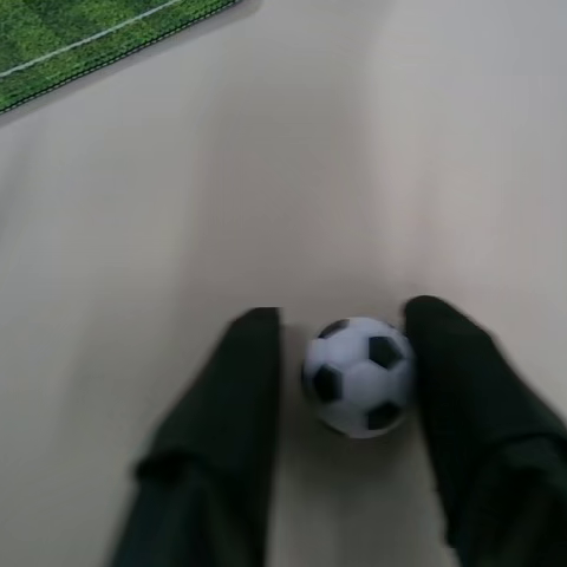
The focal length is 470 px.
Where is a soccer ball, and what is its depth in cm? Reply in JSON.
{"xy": [359, 376], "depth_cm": 7.9}
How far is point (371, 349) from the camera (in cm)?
8.1
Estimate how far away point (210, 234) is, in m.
0.119
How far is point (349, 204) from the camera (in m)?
0.123
